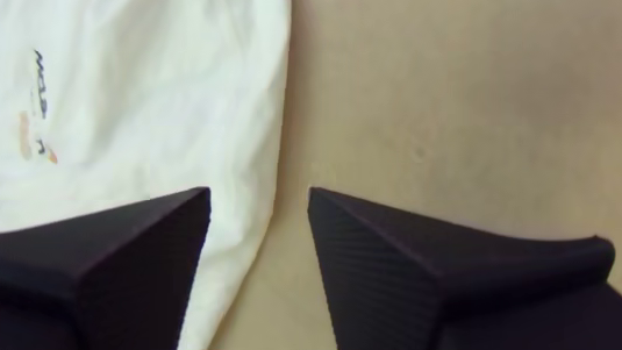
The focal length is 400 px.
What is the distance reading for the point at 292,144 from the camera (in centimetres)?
19.7

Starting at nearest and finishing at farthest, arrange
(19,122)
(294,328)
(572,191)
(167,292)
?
(167,292), (572,191), (294,328), (19,122)

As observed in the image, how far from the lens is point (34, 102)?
22.6 centimetres

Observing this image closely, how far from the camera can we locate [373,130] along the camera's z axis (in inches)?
7.46

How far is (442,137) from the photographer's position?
0.604 feet

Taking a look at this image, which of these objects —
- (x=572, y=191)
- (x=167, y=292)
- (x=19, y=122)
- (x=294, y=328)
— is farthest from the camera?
(x=19, y=122)

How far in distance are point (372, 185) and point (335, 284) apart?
10.1cm

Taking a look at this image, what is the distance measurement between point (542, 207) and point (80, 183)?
26.4 centimetres

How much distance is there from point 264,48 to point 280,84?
0.066 feet

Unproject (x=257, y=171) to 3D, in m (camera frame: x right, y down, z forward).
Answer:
(-0.026, -0.002, 0.193)

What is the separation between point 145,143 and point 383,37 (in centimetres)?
14.0

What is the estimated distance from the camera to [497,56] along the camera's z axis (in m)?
0.175

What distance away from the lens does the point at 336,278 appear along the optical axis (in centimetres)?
9.6

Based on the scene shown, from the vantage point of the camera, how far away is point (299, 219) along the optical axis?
0.200 m

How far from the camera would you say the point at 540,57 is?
171 millimetres

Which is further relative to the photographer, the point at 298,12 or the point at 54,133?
the point at 54,133

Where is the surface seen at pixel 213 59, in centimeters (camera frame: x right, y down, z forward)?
(-5.1, -5.9, 19.7)

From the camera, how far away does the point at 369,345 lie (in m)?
0.075

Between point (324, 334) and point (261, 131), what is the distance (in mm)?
113

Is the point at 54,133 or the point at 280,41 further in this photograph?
the point at 54,133

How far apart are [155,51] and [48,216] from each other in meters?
0.141

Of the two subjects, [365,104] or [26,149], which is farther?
[26,149]

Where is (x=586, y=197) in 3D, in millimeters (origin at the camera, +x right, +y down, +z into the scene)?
(144, 19, 173)
